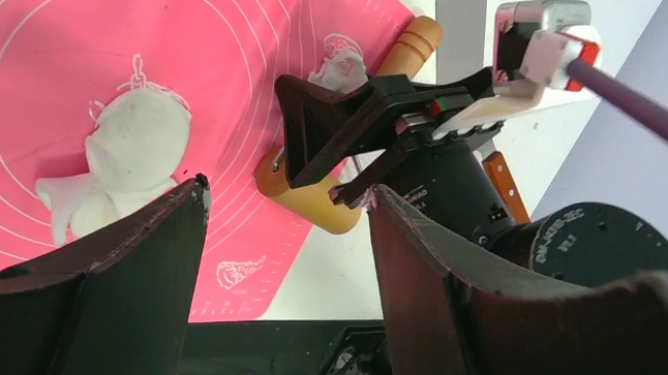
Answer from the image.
### open gripper how much for the thin white dumpling wrapper near x=135, y=146 in metres? No need to be exact.
roughly 0.06 meters

### Please determine how far apart the wooden rolling pin near x=306, y=201 and the thin white dumpling wrapper near x=135, y=146 are. Answer in metres. No need to be exact.
roughly 0.12 meters

